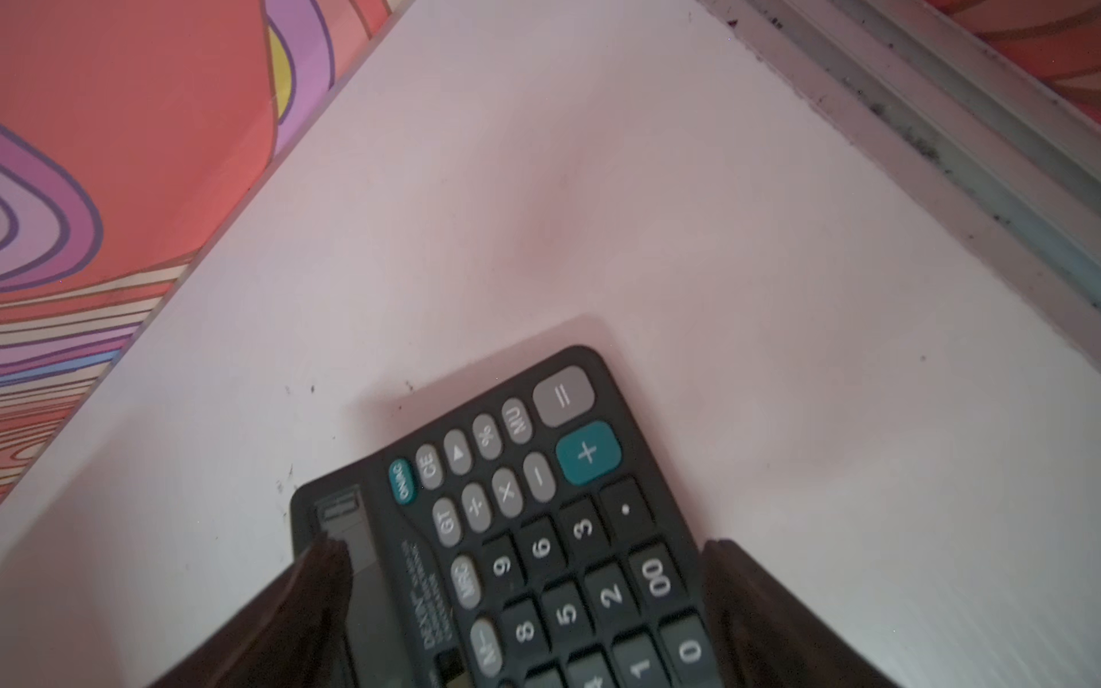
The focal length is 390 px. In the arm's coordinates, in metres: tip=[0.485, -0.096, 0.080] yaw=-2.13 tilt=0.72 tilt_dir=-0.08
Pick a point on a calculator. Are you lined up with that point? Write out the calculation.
Calculator: pixel (535, 476)
Where the gripper would land if it went straight down: (587, 512)
Offset right in the image ≈ -0.021 m
Offset up in the image ≈ 0.011 m
Image right, in the arm's axes = (cos(yaw), sin(yaw)) = (cos(-2.13), sin(-2.13)) = (-0.531, -0.848)
Image up, in the arm's axes = (-sin(yaw), cos(yaw)) = (0.848, -0.531)
Move = offset right × image right + offset up × image up = -0.021 × (-0.531, -0.848) + 0.011 × (0.848, -0.531) = (0.020, 0.012) m
Target = tip + move = (0.485, -0.096) + (0.020, 0.012) = (0.505, -0.084) m
Length of the move = √(0.020² + 0.012²) = 0.023 m
Lined up (within 0.02 m)? 0.023 ≥ 0.02, so no
